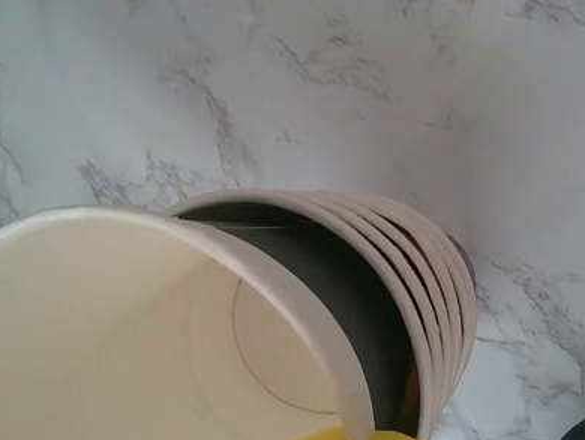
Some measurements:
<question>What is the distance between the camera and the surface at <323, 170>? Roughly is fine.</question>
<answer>The camera is 34 cm from the surface at <323, 170>.</answer>
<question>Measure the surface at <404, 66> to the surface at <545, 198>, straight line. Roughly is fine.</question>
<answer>10 cm or so.</answer>
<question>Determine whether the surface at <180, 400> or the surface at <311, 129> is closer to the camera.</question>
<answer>Looks like the surface at <180, 400>.</answer>
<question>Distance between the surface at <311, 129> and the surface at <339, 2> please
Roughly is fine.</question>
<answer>That's roughly 7 cm.</answer>
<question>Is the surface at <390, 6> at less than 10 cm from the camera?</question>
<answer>no</answer>
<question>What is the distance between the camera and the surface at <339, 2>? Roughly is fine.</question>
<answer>Its depth is about 33 cm.</answer>
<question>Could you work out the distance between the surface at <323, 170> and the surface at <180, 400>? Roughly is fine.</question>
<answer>~20 cm</answer>
